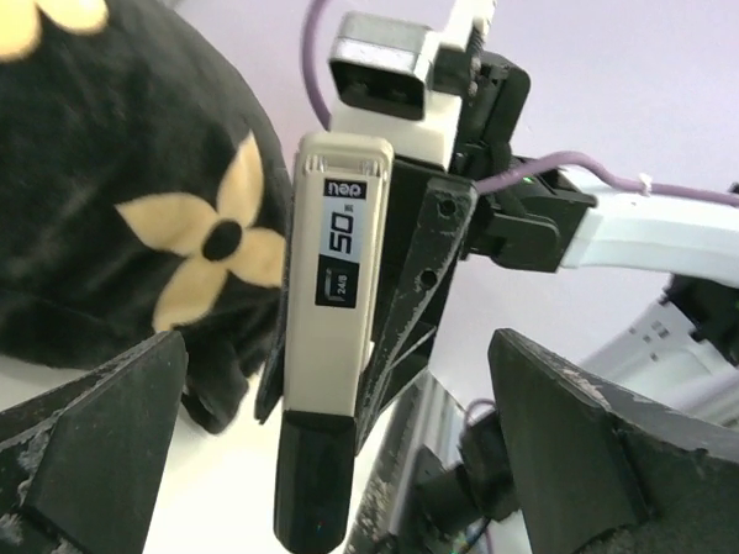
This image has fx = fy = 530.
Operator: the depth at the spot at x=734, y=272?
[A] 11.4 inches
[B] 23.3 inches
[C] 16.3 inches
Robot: [C] 16.3 inches
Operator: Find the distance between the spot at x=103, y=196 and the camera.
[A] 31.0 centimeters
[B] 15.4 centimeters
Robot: [A] 31.0 centimeters
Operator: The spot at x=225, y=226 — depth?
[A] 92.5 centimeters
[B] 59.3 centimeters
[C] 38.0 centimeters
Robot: [C] 38.0 centimeters
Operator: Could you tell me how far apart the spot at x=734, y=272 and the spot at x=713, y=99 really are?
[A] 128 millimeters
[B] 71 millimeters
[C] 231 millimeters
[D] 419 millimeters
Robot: [D] 419 millimeters
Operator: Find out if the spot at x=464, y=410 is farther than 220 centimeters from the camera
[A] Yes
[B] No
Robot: [B] No
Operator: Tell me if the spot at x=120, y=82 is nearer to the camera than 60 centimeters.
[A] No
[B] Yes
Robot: [B] Yes
